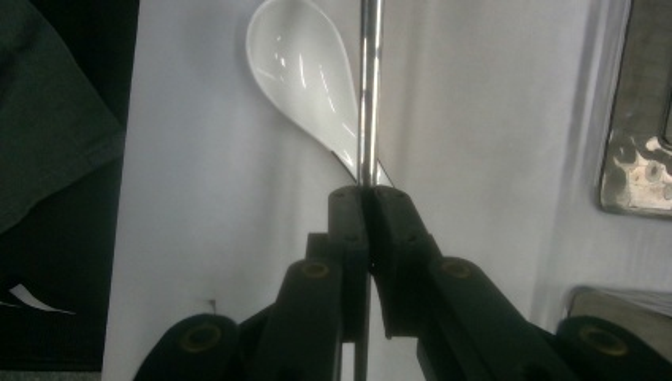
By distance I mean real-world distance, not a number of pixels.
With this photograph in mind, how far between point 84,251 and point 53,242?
0.056 feet

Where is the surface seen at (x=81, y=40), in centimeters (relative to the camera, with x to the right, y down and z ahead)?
(-14.3, -8.5, 19.3)

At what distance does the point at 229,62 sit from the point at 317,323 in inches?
5.55

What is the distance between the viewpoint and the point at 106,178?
19.9 cm

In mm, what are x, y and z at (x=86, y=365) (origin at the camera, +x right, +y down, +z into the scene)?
(-212, 149, 292)

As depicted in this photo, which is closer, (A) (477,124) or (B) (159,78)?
(B) (159,78)

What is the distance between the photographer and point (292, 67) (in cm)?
15.1

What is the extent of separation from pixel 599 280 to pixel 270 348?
0.767 ft

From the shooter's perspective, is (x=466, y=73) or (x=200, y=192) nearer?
(x=200, y=192)

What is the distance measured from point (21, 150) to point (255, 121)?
0.451 ft

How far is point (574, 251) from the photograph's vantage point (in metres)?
0.20

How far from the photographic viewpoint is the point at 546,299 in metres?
0.20

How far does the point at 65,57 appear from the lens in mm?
192

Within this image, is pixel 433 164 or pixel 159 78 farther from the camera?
pixel 433 164

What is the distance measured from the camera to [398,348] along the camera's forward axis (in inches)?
7.29

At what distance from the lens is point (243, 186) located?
0.16 metres

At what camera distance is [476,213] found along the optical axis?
0.19 meters

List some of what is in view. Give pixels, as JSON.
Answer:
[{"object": "thin steel chopstick", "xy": [366, 96]}]
